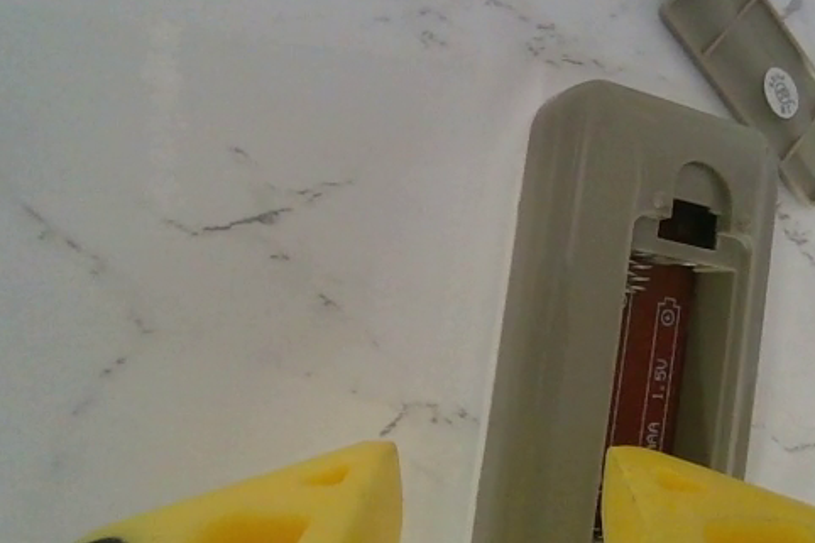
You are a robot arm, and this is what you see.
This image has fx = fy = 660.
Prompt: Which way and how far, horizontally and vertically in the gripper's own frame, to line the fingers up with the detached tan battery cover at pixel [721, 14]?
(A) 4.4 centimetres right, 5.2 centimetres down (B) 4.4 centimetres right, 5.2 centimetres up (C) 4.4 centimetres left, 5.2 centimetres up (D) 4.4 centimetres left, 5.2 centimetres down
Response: (B)

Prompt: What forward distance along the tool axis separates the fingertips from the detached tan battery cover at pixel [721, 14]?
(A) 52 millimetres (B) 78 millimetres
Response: (B)

